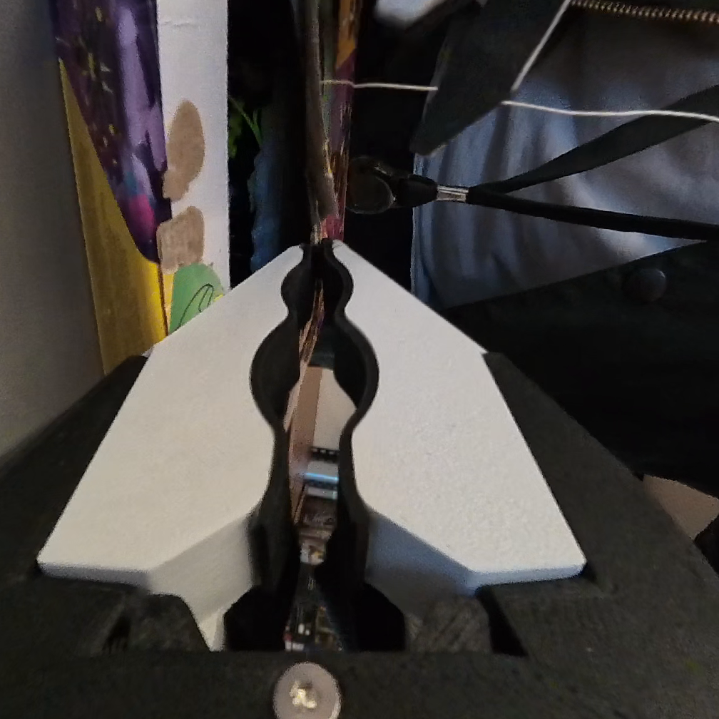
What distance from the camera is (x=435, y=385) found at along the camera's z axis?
0.299 feet

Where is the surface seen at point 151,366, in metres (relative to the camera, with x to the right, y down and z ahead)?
(-0.034, 0.001, 0.092)

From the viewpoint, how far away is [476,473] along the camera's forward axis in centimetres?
7.8

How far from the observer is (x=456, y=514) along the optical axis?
0.073m

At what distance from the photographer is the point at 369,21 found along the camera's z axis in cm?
39.2

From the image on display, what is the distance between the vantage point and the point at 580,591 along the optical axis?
6.7cm

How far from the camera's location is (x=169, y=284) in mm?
109

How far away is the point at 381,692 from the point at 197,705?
0.63 inches

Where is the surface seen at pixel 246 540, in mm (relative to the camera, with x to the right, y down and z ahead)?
(-14, 22, 72)

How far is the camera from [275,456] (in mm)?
79

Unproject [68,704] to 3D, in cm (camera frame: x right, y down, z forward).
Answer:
(-2.6, 3.0, 5.2)

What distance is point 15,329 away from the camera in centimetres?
10.9

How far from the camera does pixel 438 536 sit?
71mm
